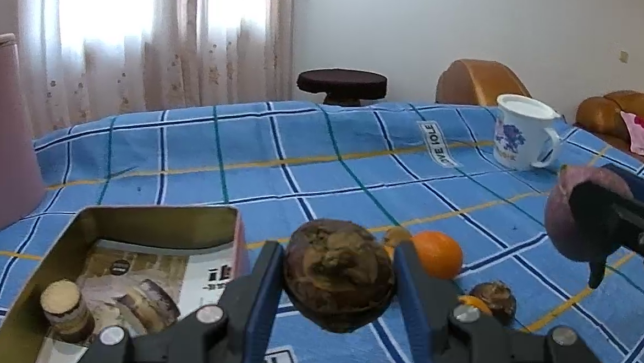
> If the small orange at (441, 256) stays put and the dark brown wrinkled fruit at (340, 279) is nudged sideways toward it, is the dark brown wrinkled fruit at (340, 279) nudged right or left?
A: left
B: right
B
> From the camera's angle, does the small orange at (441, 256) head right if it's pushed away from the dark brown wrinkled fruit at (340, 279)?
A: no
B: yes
B
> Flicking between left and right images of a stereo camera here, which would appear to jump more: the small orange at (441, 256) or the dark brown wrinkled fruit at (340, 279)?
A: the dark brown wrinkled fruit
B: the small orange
A
